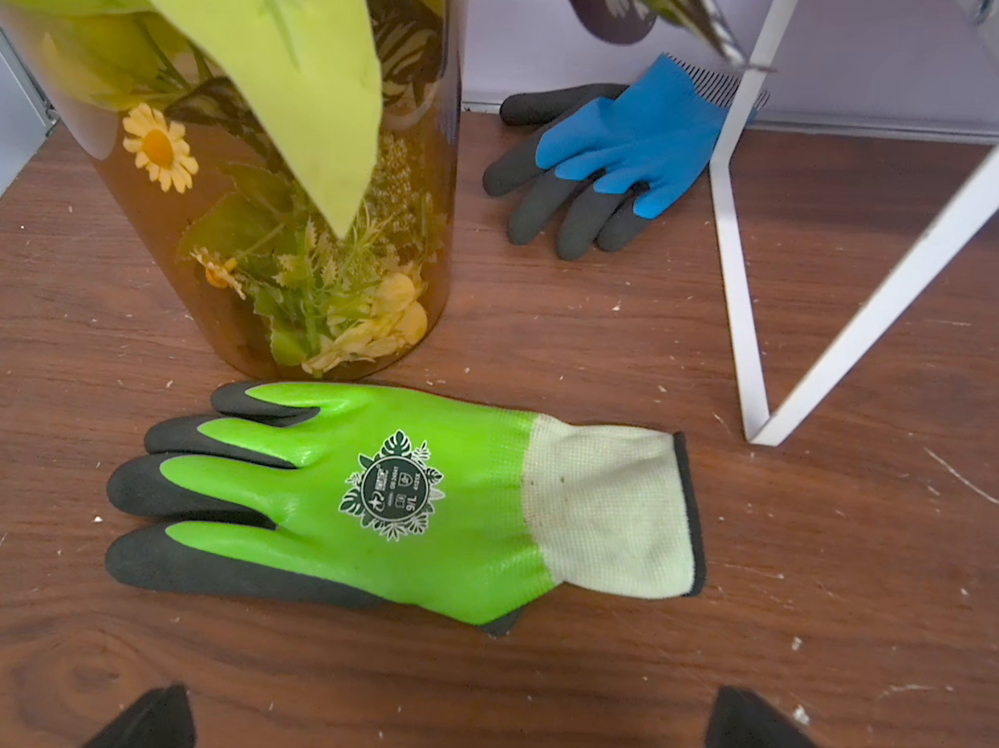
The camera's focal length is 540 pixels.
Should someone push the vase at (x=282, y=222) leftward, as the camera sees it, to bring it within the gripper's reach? no
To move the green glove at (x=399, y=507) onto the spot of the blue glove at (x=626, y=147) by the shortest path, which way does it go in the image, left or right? right
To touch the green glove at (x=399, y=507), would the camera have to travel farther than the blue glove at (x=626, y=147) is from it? no
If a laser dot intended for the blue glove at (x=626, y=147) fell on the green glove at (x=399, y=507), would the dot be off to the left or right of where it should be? left
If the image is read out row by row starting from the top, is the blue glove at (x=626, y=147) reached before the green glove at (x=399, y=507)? yes
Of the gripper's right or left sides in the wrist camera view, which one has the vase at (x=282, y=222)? left
